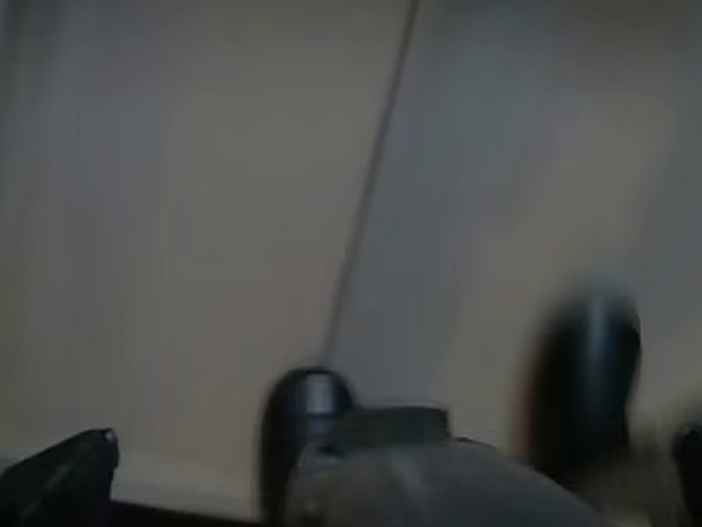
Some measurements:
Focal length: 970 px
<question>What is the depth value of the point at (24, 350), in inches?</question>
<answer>23.2 inches</answer>
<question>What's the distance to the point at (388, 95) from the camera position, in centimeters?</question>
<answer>62.6 centimeters</answer>
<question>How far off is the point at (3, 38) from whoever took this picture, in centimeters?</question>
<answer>54.8 centimeters</answer>
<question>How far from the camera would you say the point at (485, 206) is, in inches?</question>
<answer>25.4 inches</answer>
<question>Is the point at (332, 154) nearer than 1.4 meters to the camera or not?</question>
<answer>Yes</answer>
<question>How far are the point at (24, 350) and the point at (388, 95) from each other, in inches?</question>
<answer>10.9 inches</answer>
